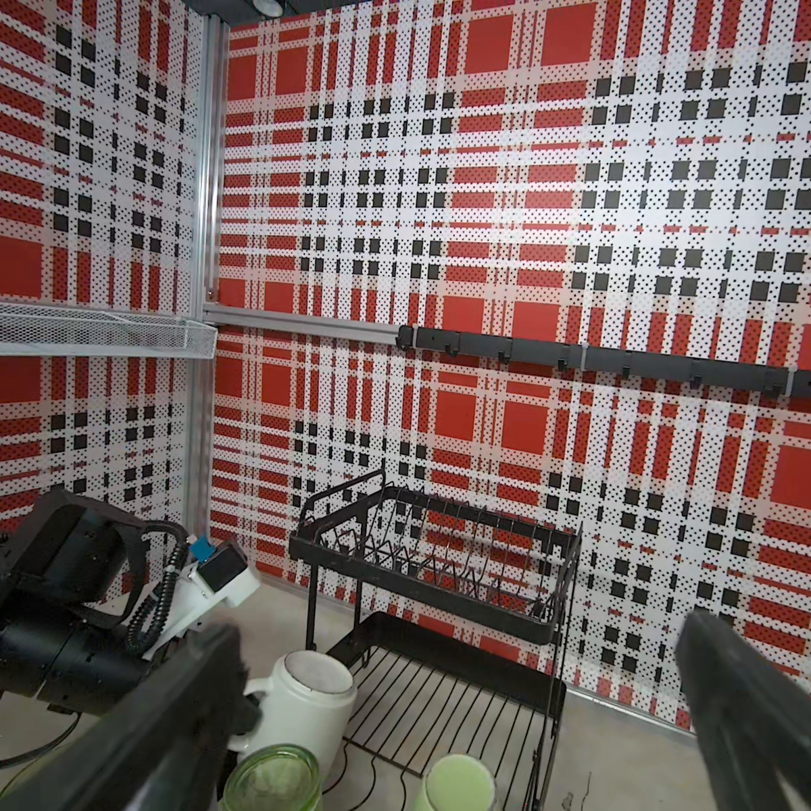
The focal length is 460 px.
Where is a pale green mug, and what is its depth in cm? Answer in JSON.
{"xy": [459, 784], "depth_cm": 35.2}
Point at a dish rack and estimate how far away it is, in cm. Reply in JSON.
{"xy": [459, 550], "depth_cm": 75.9}
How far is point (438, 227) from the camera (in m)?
0.706
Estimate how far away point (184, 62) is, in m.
0.800
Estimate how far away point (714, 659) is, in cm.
8.0
